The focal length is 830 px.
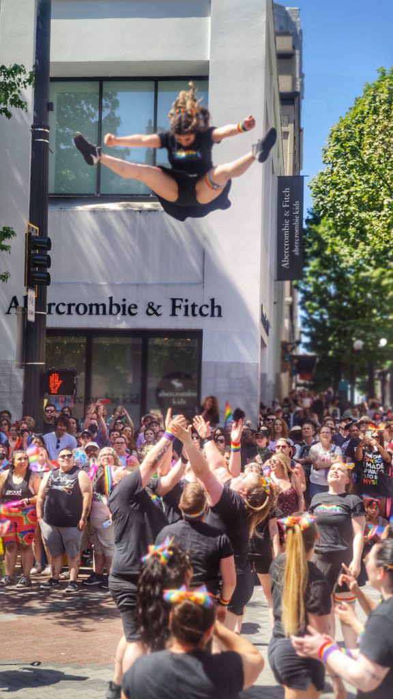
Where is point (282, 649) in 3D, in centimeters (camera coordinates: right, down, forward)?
(52, 180, 499)

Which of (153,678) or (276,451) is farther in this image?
(276,451)

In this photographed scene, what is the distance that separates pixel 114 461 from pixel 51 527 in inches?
46.5

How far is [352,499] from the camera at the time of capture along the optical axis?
802 centimetres

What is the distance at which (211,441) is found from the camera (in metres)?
7.99

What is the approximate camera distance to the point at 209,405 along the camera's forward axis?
18234 millimetres

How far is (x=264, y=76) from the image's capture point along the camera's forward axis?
61.2 ft

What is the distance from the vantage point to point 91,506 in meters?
11.0

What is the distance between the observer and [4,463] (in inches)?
459

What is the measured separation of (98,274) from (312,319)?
27.0 meters

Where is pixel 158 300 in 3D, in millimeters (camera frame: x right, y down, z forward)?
(-872, -1123, 19188)

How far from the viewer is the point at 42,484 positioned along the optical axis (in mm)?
10914

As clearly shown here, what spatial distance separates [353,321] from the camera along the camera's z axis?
42.7m

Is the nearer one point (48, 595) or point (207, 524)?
point (207, 524)

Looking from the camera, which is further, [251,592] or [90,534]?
[90,534]

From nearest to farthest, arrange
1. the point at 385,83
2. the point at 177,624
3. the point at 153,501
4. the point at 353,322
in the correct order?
the point at 177,624
the point at 153,501
the point at 385,83
the point at 353,322

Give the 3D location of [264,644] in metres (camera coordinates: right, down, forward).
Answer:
(0.67, 2.89, 8.19)

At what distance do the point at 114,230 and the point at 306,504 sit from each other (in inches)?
354

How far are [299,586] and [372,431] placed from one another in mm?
7953

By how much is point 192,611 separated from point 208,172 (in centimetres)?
308

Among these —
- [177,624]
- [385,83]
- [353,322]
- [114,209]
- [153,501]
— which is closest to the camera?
[177,624]

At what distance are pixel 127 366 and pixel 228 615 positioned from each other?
13320 mm

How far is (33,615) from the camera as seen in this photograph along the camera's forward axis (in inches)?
364
